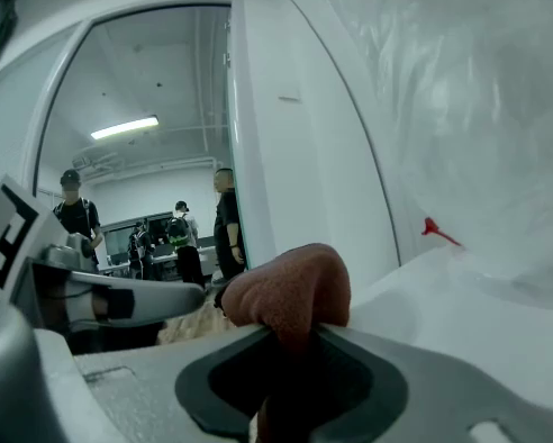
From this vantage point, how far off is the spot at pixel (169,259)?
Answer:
331.7 cm
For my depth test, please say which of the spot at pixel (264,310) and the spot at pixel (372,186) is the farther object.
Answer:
the spot at pixel (372,186)
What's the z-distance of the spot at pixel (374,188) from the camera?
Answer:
37.2 cm
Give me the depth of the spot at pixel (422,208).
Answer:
25.9 cm
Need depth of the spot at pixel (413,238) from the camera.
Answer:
28.5 cm
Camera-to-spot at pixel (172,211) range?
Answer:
378.6 cm
